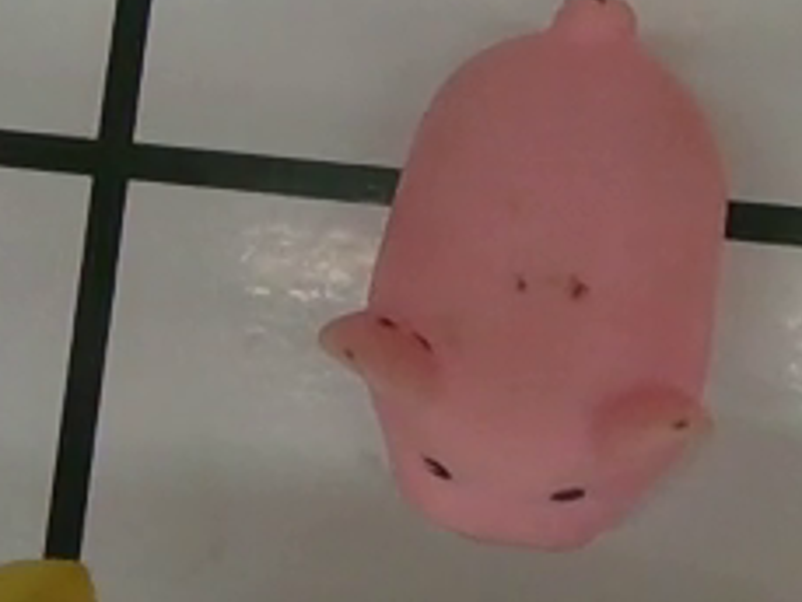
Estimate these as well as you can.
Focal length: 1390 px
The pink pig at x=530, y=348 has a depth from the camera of 11.5 cm.
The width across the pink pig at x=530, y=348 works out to 3.7 cm.
